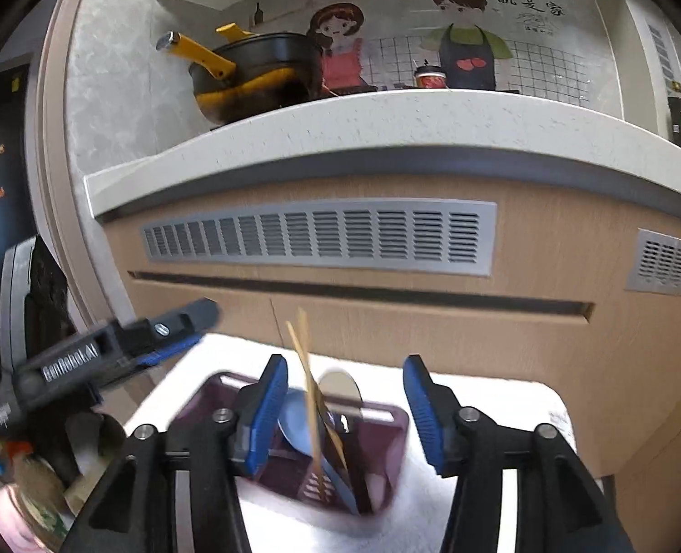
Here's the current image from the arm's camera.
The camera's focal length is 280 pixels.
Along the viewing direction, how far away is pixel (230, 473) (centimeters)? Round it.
6

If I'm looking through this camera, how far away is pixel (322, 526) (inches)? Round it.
7

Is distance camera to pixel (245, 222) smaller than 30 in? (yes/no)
yes

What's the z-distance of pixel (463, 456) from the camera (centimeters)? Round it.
6

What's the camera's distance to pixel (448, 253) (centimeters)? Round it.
28

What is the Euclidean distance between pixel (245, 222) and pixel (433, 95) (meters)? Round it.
0.27

